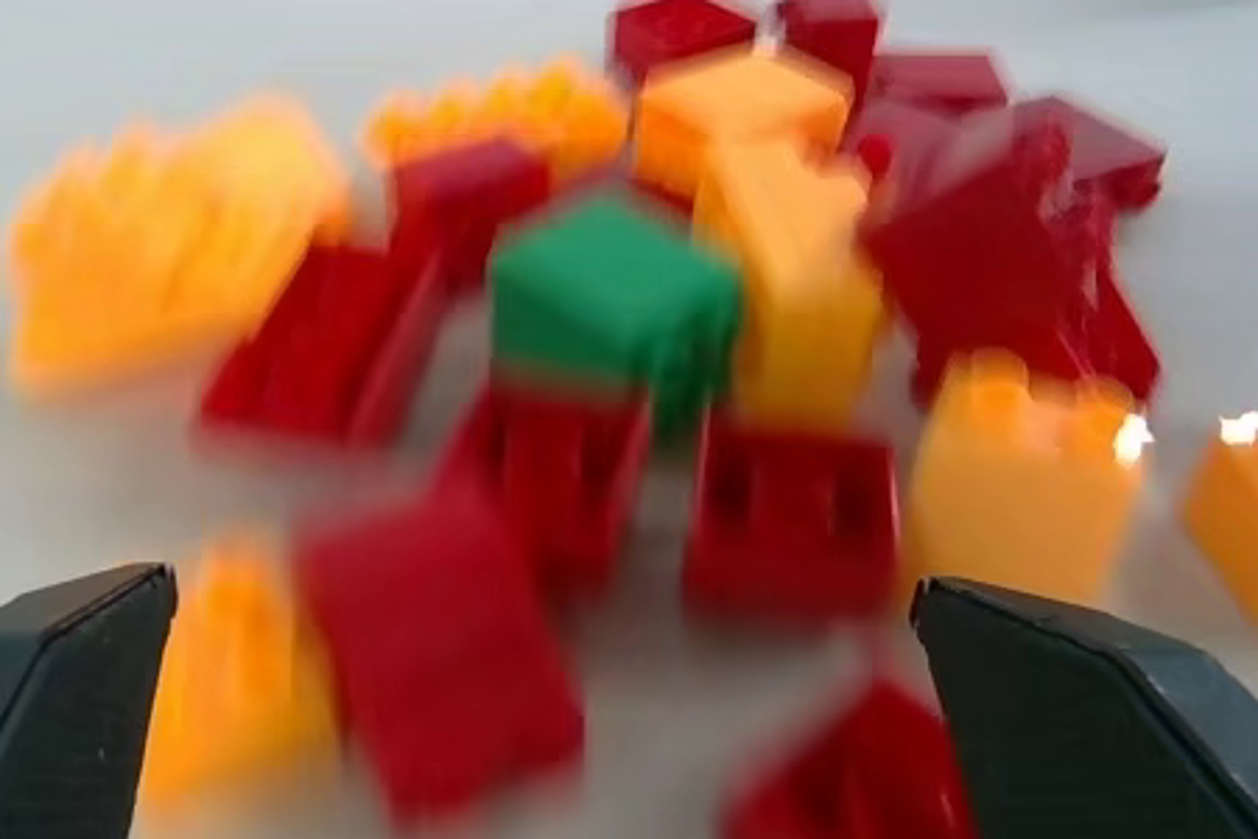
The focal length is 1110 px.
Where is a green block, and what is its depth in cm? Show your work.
Pixel: (610, 297)
Edge pixels: (499, 252), (729, 361)
Apparent size = sqrt((729 - 499)**2 + (361 - 252)**2) = 255 px
True size ~ 4.7 cm
Depth = focal length * true size / apparent size = 1110 * 4.7 / 255 = 20.5 cm
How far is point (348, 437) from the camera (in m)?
0.198
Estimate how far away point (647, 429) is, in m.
0.186
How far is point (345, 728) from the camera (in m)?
0.153
